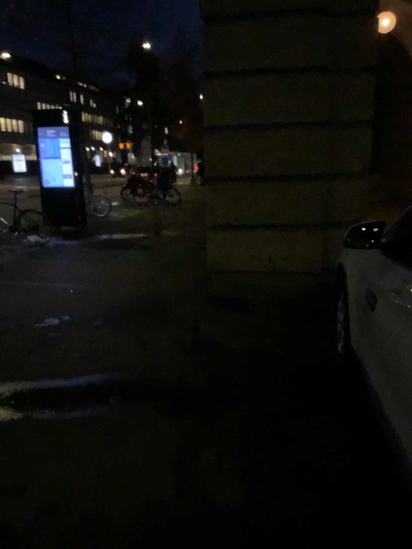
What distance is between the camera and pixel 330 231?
4.84 m

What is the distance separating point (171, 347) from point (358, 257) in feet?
5.87

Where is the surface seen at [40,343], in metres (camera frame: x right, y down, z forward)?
(-1.33, 0.61, 3.73)

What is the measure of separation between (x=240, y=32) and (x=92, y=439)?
12.7 feet

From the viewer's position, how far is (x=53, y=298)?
4879 mm

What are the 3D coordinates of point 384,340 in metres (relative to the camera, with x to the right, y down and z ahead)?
(0.78, 0.32, 2.00)

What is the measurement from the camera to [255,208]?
4855 millimetres

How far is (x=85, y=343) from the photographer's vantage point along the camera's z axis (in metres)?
3.76

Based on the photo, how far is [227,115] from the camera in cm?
463

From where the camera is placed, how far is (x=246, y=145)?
15.4ft

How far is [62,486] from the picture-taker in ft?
6.87

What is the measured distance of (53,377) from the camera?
316cm

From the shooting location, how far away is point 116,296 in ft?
16.4

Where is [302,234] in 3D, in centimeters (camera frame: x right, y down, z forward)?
(103, -37, 486)
